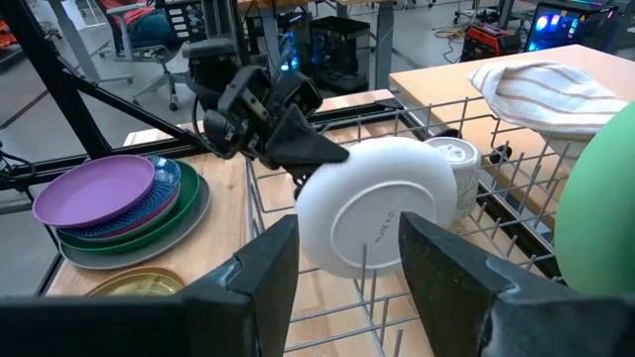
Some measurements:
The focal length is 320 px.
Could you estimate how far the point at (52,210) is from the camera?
Roughly 552 mm from the viewpoint.
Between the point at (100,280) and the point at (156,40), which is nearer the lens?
I'd say the point at (100,280).
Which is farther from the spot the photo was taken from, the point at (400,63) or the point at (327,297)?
The more distant is the point at (400,63).
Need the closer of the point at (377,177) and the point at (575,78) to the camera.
The point at (377,177) is closer.
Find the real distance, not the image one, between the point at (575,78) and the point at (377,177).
I get 437 mm.
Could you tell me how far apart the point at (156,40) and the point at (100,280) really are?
Roughly 3082 mm.
